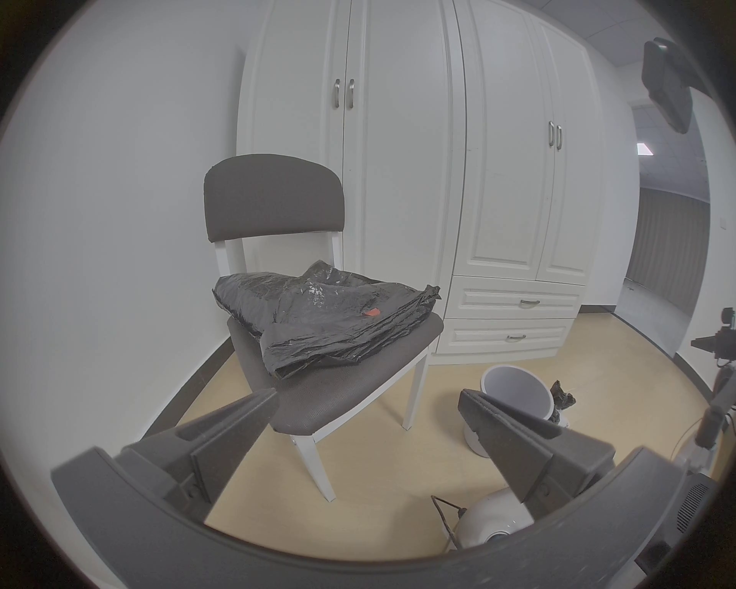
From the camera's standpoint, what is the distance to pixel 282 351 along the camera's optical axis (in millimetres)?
187

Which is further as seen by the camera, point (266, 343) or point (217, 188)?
point (217, 188)

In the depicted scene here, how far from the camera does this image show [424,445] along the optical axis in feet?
1.725

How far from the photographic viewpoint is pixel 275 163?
40.9 centimetres

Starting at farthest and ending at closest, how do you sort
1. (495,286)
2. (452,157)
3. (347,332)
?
1. (495,286)
2. (452,157)
3. (347,332)

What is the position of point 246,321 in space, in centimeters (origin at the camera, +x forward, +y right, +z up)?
(24.5, -16.6, -3.7)

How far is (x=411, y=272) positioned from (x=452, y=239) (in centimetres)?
18.7

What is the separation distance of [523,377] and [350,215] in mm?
775

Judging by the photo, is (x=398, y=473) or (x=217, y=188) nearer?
(x=217, y=188)

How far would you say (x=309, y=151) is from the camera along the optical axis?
54.5cm

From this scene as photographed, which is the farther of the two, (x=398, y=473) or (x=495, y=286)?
(x=495, y=286)

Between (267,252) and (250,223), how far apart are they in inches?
12.00

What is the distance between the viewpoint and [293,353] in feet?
0.615

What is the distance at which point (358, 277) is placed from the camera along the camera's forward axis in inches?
22.90

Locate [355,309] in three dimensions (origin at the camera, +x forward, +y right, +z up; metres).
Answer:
(0.331, -0.021, -0.025)

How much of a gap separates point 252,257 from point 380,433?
2.569ft

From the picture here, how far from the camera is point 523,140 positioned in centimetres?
47.7

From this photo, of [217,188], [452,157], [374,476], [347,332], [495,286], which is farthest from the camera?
[495,286]

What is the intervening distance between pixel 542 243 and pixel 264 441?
124.0 centimetres

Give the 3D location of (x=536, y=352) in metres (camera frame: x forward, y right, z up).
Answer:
(0.838, 0.902, -0.309)

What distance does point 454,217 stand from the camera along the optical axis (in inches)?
24.22

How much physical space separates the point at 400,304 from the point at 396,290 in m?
0.051

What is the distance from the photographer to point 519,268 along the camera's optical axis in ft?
2.199
